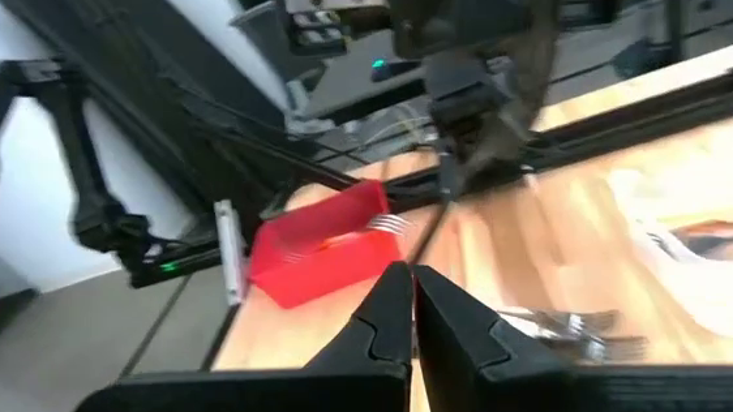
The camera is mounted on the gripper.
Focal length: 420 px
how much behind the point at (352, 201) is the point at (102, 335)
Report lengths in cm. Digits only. 186.1
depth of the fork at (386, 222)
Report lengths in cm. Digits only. 49.4
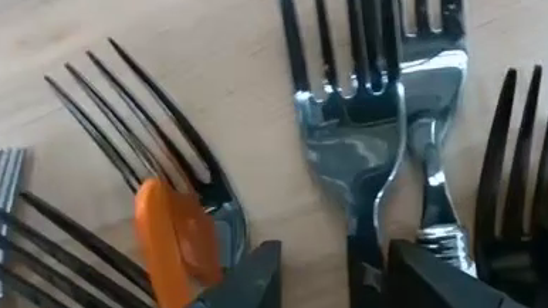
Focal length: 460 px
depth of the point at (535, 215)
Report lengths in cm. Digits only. 9.7
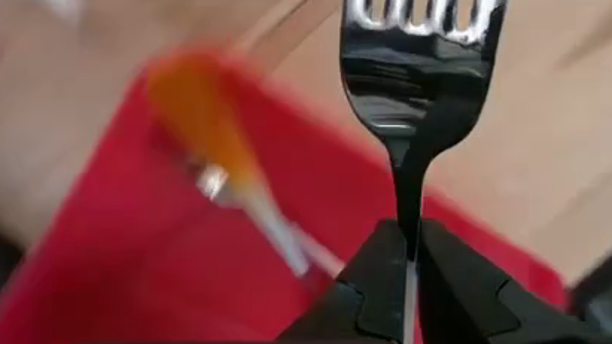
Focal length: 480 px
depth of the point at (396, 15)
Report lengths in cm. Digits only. 9.2
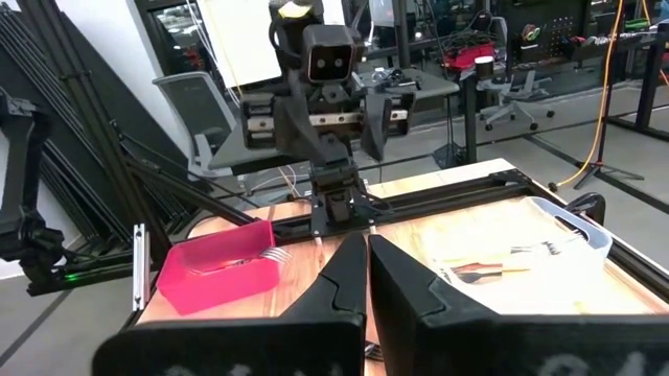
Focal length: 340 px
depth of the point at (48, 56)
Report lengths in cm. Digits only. 49.5
